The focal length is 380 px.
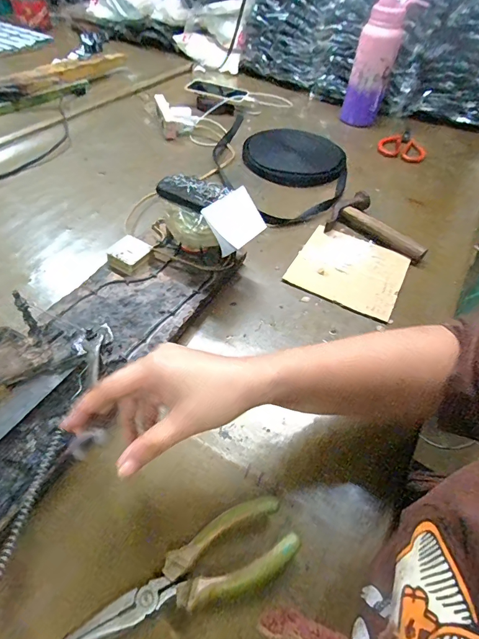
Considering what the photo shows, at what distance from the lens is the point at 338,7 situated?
2.833 feet

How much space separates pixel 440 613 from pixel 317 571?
5.20 inches

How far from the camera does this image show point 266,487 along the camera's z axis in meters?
0.370

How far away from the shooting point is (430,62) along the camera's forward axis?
88.8cm

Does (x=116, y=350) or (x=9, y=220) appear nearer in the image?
(x=116, y=350)

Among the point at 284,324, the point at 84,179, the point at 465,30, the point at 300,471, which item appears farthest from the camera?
the point at 465,30

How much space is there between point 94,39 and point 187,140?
2.043 feet

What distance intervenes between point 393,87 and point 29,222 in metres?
0.877

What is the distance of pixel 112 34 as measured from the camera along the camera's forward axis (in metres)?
1.148

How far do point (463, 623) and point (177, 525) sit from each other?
0.735 feet

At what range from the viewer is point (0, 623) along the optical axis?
0.928 ft

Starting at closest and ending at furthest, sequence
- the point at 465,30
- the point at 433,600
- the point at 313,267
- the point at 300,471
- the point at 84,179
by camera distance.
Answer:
the point at 433,600 → the point at 300,471 → the point at 313,267 → the point at 84,179 → the point at 465,30

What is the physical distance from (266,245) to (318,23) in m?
0.687

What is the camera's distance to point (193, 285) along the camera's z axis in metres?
0.492

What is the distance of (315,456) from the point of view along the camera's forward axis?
38.6cm

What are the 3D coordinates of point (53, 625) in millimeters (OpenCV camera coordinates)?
(-141, 231, 289)

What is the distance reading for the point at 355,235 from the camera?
2.079 feet

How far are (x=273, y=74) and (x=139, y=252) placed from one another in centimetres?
82.1

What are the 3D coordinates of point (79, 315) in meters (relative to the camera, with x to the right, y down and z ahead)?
(-0.182, -0.005, 0.429)

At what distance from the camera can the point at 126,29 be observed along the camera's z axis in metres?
1.115

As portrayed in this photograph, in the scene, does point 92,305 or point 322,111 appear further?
point 322,111

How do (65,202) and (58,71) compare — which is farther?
(58,71)

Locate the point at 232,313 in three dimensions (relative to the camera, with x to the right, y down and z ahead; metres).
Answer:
(-0.009, -0.008, 0.502)
